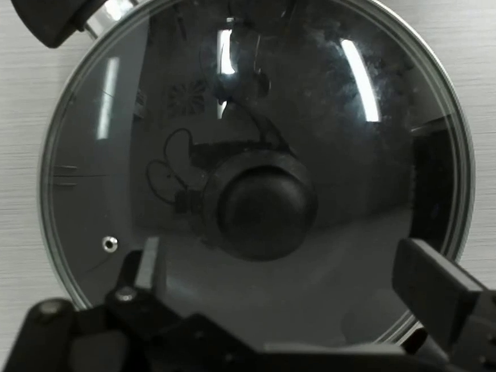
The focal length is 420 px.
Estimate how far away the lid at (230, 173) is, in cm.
24.0
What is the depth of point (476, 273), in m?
0.37
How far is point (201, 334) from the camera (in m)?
0.09
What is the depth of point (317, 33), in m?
0.22
